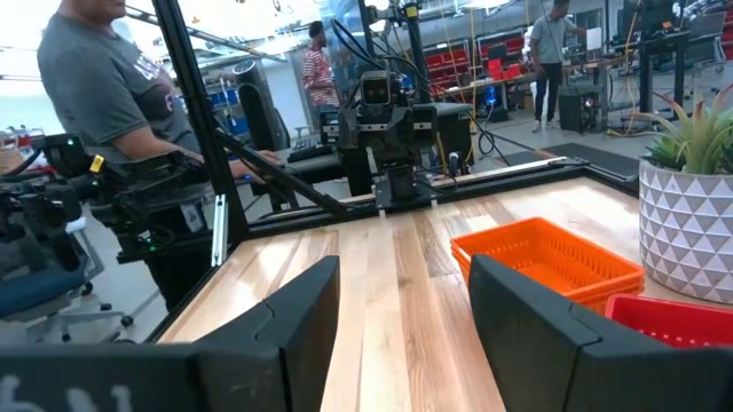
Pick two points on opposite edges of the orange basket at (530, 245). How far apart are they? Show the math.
Real size ≈ 18.4 cm
Edge pixels: (451, 239), (643, 281)
Size in pixels = √((643 - 451)² + (281 - 239)²) = 197 px
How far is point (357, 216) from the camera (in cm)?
76.3
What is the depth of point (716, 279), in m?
0.339
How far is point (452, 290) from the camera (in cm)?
44.5
